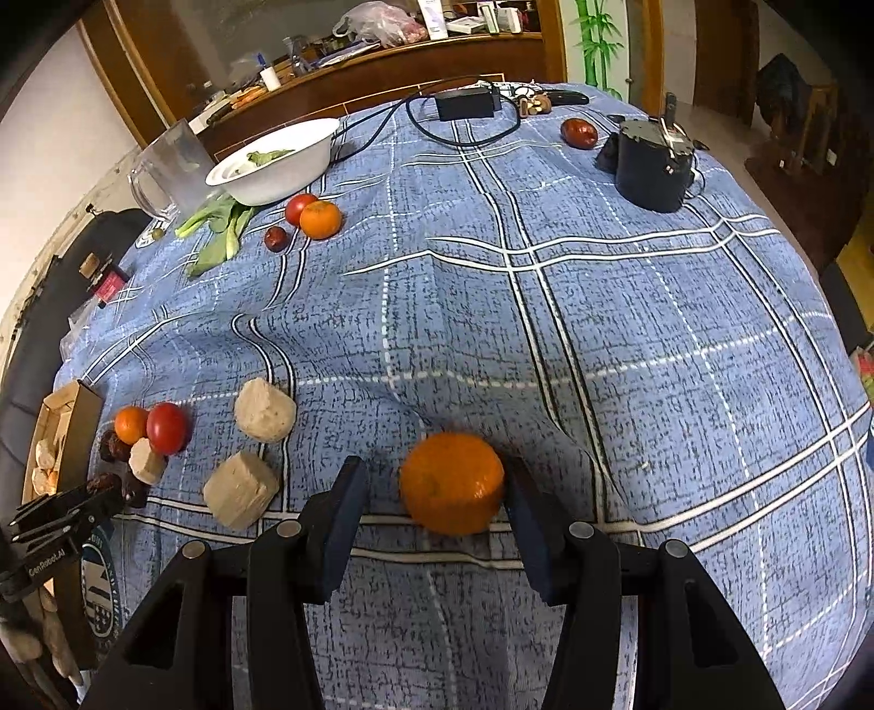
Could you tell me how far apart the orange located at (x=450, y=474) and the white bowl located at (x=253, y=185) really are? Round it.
approximately 12 in
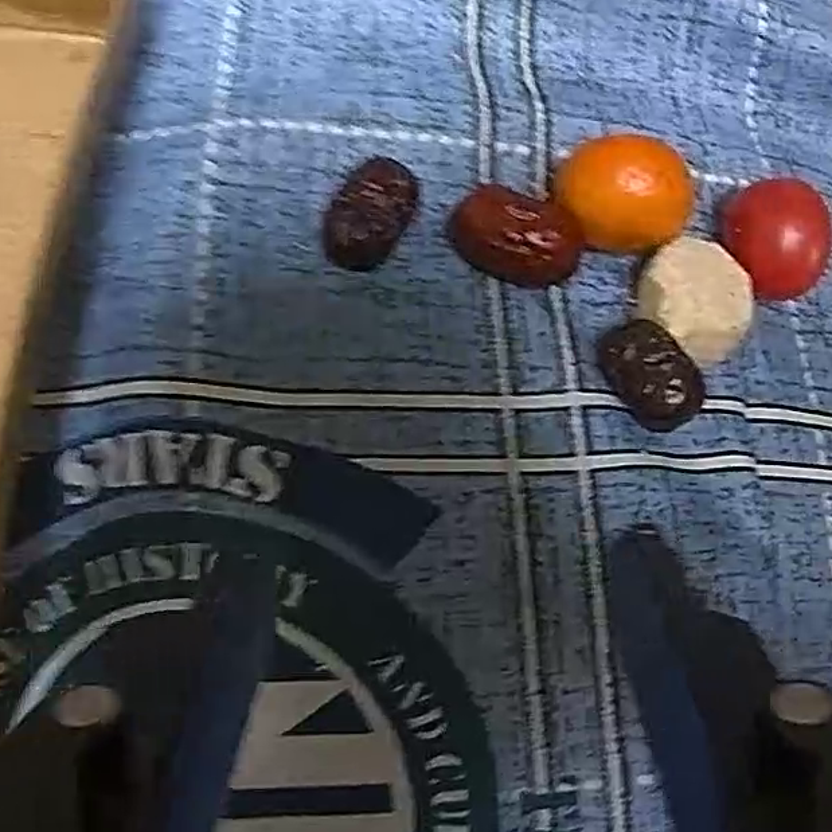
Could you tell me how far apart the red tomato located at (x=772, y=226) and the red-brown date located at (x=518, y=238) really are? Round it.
approximately 3 in
